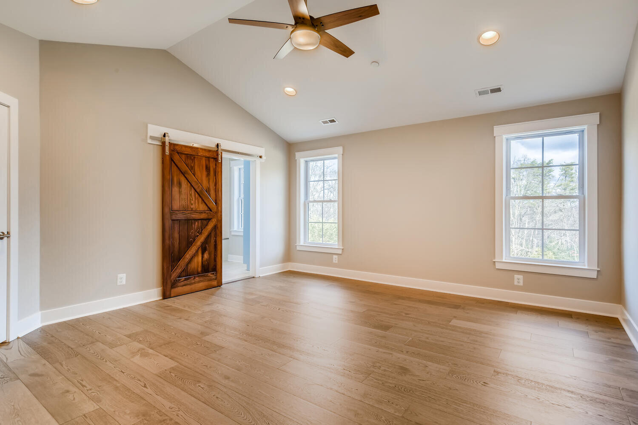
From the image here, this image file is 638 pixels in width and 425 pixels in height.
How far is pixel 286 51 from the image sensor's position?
3078mm

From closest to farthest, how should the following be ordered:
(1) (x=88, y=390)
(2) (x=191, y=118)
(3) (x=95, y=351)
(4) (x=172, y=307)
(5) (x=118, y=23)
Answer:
1. (1) (x=88, y=390)
2. (3) (x=95, y=351)
3. (5) (x=118, y=23)
4. (4) (x=172, y=307)
5. (2) (x=191, y=118)

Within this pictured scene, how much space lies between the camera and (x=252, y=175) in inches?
220

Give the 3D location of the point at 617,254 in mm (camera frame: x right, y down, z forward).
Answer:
(3249, 460, 3490)

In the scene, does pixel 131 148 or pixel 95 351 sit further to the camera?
pixel 131 148

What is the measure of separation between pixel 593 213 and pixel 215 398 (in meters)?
4.22

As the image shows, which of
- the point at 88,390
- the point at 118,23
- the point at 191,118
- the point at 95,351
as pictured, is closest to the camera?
the point at 88,390

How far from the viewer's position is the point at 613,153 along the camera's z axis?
3508 millimetres

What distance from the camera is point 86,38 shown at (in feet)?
11.0

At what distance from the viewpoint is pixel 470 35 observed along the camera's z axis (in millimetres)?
3141

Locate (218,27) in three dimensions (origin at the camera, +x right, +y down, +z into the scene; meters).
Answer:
(-1.15, -2.12, 3.68)

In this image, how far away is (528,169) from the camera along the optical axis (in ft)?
13.4

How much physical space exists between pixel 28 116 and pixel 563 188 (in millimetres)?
5796

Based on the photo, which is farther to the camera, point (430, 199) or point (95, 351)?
point (430, 199)

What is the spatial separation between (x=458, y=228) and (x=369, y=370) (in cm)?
282

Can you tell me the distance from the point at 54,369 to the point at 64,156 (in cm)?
217

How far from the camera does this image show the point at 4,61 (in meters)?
2.83

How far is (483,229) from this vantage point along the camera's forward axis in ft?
14.1

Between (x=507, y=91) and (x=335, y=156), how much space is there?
2.78 metres

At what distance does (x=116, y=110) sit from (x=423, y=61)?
361cm

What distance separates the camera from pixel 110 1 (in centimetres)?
273

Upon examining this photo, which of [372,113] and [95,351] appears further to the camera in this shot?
[372,113]

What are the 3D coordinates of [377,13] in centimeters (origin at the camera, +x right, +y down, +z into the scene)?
(45, -152, 246)
